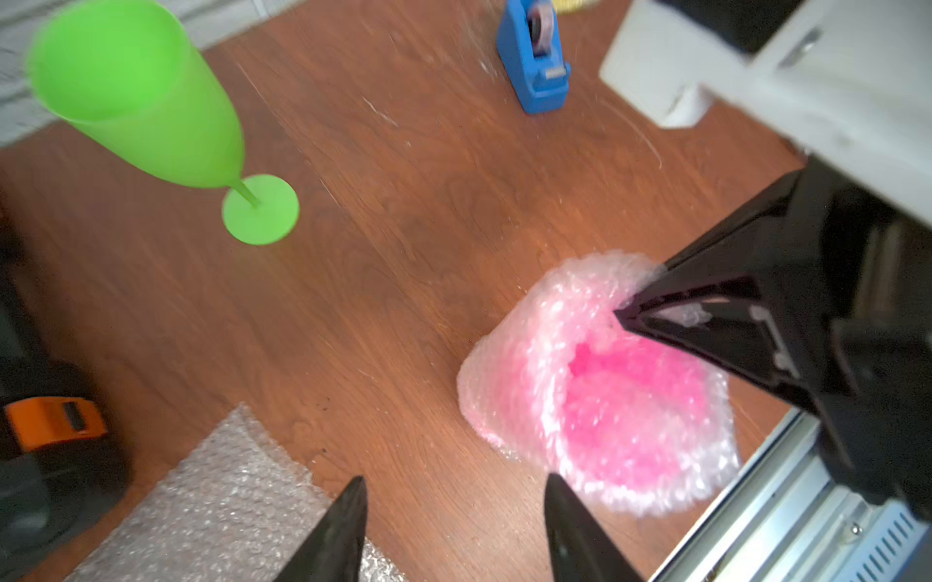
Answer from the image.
(1) If you subtract the horizontal image position of the blue tape dispenser from that of the green goblet, measured from the left edge, is the result positive?
Solution: No.
(2) If the image is given a quarter turn counterclockwise, would the blue tape dispenser end up above or below the green goblet?
Solution: Above.
(3) If this photo were converted to a disparity image with closer points shown lighter, which would be lighter, the blue tape dispenser or the green goblet?
Solution: The green goblet.
